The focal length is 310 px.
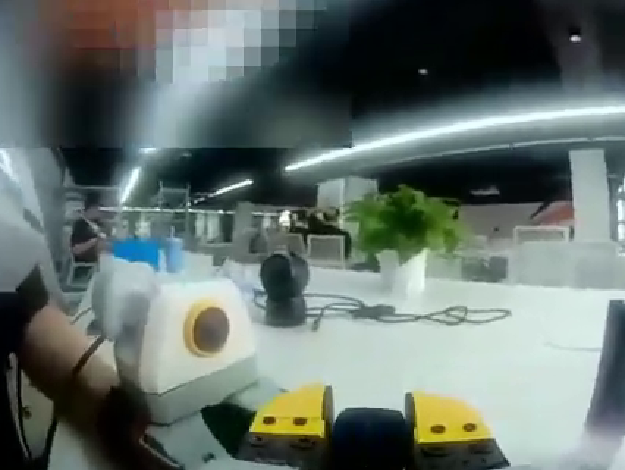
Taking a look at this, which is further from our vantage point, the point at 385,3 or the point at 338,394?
the point at 385,3

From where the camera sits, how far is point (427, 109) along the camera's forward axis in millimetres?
3319

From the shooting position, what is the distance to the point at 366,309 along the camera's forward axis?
0.623m

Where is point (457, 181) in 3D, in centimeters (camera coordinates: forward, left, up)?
(455.8, -229.2, 88.4)

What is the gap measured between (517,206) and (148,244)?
4772 millimetres

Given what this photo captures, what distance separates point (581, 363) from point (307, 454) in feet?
1.314

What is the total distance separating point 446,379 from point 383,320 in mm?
274

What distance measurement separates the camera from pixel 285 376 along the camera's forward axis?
346 mm

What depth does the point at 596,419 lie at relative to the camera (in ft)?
0.341

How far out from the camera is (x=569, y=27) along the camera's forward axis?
1.383 metres

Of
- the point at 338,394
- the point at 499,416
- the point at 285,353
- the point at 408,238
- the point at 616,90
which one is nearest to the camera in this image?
the point at 499,416

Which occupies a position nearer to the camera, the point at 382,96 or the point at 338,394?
the point at 338,394

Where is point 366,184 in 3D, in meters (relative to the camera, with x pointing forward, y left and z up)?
(4.936, -0.853, 0.822)

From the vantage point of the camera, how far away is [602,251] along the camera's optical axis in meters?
0.871

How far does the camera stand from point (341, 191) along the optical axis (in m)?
5.017

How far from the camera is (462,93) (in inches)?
111.31

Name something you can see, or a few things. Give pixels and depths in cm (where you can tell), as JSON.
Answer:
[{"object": "tall dark cosmetic bottle", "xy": [616, 372], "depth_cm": 10.0}, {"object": "cable", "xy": [392, 316]}, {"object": "white tabletop", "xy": [484, 357], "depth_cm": 34.6}, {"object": "cap", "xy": [371, 442], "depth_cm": 7.8}, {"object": "potted plant", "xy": [404, 232], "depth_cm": 79.7}]

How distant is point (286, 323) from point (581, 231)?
4.699 meters
